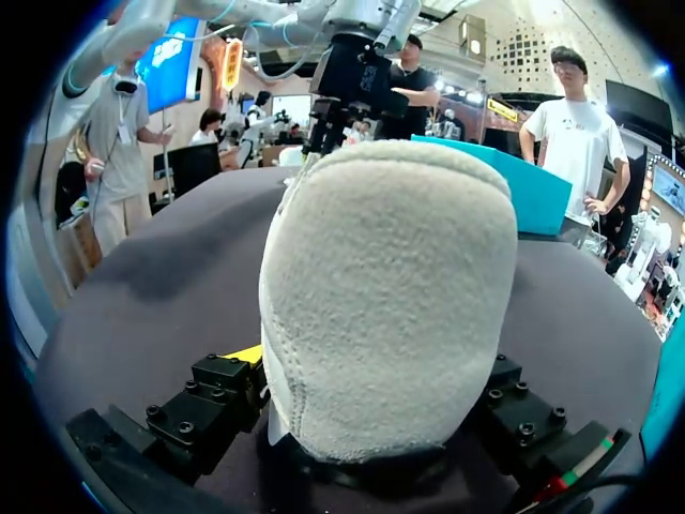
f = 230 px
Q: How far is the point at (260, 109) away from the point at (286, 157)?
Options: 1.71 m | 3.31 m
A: 1.71 m
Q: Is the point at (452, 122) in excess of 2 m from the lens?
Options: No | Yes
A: Yes
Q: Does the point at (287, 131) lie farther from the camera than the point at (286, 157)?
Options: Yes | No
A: Yes
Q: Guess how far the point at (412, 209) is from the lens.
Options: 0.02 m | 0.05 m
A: 0.05 m
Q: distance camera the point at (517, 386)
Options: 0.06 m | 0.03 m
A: 0.06 m
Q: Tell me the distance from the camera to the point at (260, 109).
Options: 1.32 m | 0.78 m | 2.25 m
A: 2.25 m
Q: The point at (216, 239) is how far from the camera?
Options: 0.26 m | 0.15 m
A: 0.26 m
